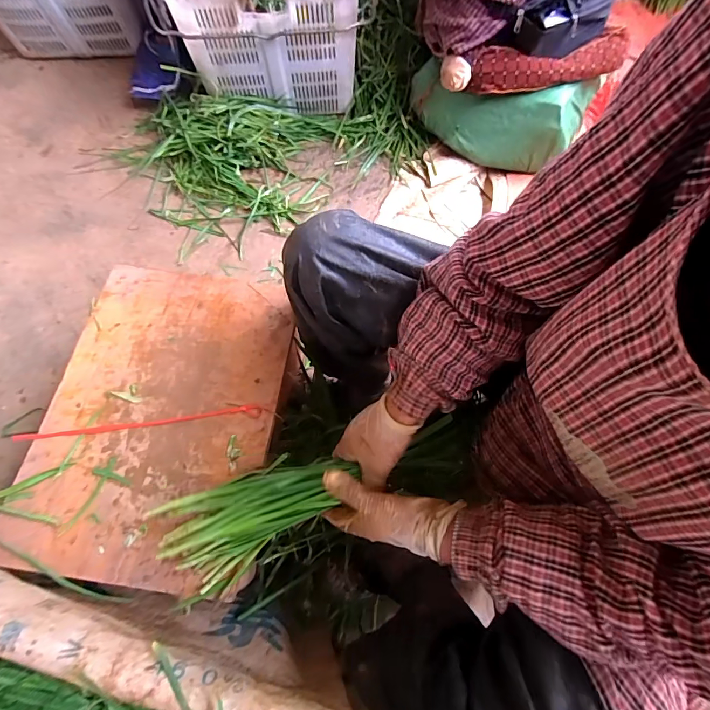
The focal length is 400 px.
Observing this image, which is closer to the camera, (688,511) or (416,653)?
(688,511)

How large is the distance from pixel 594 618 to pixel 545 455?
5.59 inches

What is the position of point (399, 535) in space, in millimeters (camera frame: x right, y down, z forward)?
(44, 176, 395)

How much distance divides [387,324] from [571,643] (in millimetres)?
328

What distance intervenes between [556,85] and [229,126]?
2.492 feet

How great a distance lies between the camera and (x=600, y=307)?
9.56 inches

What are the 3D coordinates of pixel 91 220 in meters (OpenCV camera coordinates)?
(-0.615, -0.318, 0.943)

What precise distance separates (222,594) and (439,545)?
27.1 cm

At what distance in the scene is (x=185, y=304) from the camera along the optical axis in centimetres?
62.5

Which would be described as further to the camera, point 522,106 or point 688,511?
point 522,106

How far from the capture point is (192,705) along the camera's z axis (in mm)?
370

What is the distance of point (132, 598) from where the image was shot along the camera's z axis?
20.59 inches

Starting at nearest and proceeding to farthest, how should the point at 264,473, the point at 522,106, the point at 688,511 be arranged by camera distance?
the point at 688,511 < the point at 264,473 < the point at 522,106

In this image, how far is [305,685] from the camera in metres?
0.470

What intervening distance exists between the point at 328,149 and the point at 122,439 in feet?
2.836

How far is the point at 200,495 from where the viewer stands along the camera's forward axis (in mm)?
480

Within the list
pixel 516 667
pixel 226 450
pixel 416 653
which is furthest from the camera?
pixel 226 450

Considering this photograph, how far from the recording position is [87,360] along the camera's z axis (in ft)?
1.920

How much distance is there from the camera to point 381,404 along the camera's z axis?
0.450 m

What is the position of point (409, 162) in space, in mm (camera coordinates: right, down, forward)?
(144, -507, 1024)

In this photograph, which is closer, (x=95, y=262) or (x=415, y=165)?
(x=95, y=262)

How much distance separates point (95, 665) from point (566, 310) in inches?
20.19

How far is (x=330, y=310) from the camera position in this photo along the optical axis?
461mm
